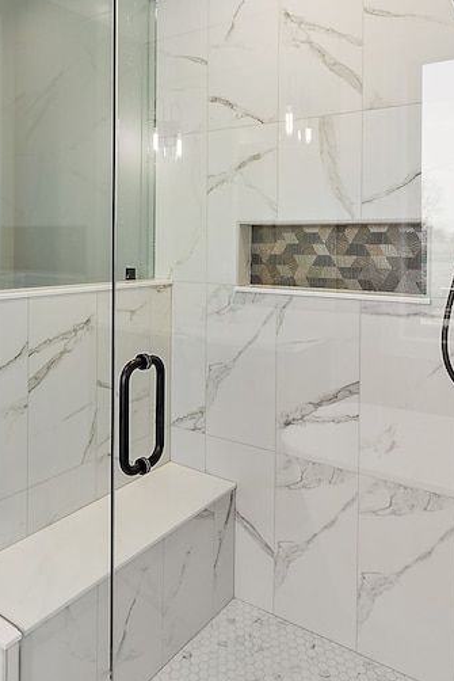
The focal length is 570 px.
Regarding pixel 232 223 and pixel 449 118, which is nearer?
pixel 449 118

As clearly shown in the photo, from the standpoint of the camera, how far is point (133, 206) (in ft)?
4.39

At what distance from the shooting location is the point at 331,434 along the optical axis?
1.39 m

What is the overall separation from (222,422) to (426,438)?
46 cm

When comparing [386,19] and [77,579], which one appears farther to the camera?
[77,579]

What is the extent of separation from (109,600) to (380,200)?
42.1 inches

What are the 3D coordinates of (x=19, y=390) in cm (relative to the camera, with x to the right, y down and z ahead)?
(-59, 13, 159)

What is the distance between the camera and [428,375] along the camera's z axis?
50.6 inches

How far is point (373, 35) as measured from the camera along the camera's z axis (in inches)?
45.1

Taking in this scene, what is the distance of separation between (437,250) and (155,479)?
83 cm

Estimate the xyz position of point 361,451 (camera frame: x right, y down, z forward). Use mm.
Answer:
(293, 233, 1383)

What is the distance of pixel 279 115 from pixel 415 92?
0.28 meters

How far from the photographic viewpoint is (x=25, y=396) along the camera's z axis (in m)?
1.60

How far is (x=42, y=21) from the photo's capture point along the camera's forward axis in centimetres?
154

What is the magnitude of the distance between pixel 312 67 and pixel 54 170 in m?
0.78

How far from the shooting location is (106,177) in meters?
1.35

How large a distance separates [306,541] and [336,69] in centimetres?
107

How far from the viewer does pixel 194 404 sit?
1.48m

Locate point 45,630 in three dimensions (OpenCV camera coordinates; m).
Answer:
(-0.43, 0.65, 1.41)

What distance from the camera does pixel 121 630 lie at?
1.38 m

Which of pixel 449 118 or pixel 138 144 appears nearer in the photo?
pixel 449 118
